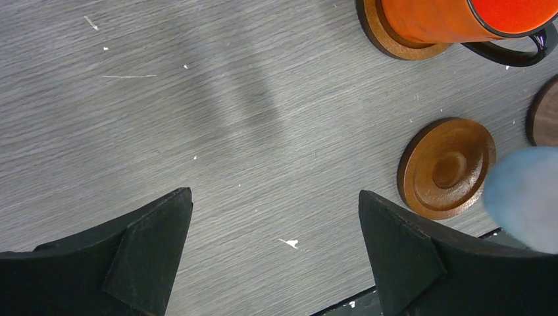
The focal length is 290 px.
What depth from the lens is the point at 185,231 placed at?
0.139 m

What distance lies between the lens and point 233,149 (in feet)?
0.802

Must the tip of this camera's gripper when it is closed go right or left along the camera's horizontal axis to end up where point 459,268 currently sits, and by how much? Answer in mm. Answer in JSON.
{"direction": "right", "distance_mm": 45}

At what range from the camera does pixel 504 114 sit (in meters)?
0.296

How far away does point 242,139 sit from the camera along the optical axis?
0.243 m

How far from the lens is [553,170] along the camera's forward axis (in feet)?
0.661

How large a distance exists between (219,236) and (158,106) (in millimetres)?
128

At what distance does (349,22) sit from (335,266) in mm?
240

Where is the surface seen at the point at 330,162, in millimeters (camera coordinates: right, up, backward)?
(49, -3, -268)

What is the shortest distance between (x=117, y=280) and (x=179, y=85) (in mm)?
170

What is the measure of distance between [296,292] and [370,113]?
0.661ft

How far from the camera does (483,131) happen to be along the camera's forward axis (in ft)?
0.927

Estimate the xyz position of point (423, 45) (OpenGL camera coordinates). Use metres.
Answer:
(0.124, 0.098, -0.241)

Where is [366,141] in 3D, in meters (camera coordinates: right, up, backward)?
(0.083, 0.017, -0.270)

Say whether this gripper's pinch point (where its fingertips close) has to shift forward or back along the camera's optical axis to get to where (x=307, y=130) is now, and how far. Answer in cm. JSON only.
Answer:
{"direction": "forward", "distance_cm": 10.5}

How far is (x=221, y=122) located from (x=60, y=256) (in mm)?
183

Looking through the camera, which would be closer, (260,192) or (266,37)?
(266,37)

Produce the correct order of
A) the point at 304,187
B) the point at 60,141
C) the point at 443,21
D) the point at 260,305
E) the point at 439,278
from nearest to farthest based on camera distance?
the point at 439,278 → the point at 443,21 → the point at 60,141 → the point at 304,187 → the point at 260,305

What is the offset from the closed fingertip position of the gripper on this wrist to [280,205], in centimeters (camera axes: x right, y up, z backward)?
(0.4, -2.5, -12.0)

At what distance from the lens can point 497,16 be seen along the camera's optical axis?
0.527ft

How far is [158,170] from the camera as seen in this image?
236mm

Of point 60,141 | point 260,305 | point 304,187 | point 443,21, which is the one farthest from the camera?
point 260,305

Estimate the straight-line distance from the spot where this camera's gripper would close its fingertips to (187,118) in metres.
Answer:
0.118

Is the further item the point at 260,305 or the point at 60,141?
the point at 260,305

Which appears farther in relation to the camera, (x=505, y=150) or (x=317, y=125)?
(x=505, y=150)

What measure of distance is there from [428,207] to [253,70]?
0.227m

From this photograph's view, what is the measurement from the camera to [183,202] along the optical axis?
137mm
